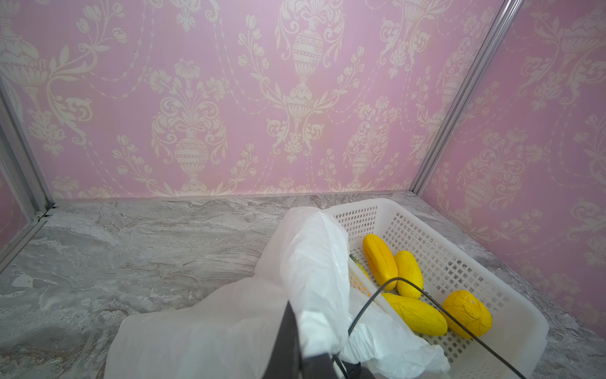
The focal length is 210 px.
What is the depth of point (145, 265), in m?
0.404
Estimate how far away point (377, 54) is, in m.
0.601
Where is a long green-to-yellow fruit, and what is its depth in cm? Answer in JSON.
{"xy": [409, 271], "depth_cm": 44.1}
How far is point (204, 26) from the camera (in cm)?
45.1
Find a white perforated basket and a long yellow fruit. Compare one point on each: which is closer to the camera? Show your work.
White perforated basket: at (516, 334), depth: about 33.9 cm
Long yellow fruit: at (379, 257), depth: about 46.8 cm
Depths: 33.9 < 46.8
Closer: white perforated basket
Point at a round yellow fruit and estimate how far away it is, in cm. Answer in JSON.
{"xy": [461, 304], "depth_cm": 38.5}
